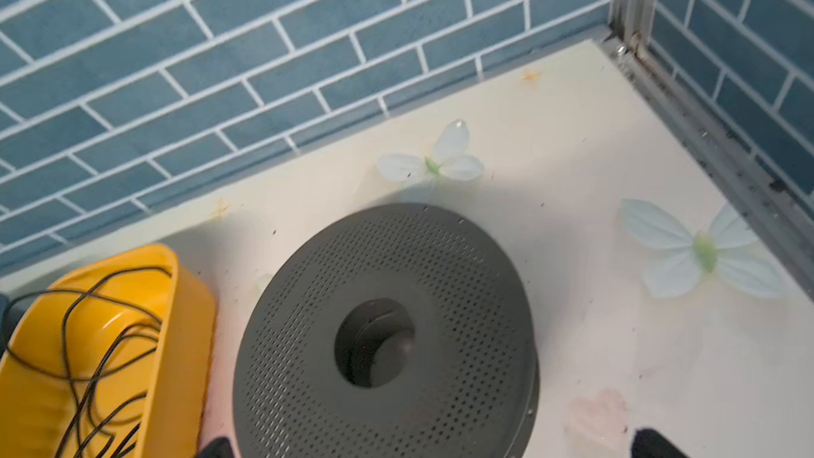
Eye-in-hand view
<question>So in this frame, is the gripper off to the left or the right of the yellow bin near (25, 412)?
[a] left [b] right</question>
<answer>[b] right</answer>
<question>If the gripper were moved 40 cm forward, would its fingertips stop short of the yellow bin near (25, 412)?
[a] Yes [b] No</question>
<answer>[b] No</answer>
